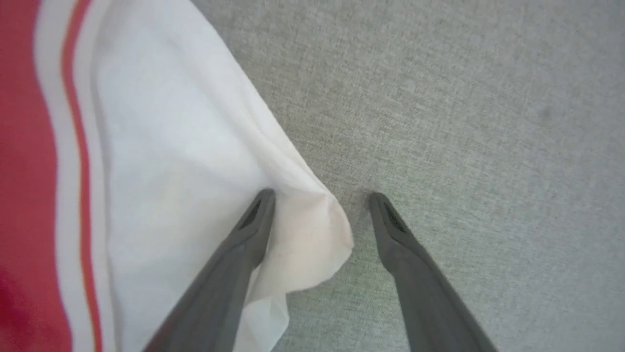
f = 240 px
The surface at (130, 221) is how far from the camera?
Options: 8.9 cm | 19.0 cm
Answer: 8.9 cm
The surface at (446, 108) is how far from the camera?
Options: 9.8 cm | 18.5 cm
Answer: 9.8 cm
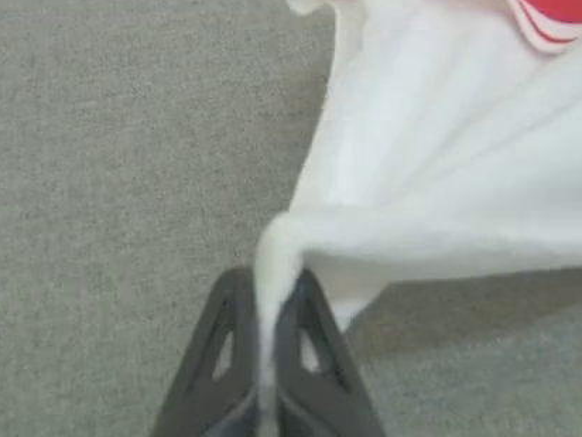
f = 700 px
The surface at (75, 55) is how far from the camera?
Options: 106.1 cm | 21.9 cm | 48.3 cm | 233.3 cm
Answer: 21.9 cm
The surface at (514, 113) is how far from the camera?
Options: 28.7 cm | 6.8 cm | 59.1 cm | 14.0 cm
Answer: 14.0 cm
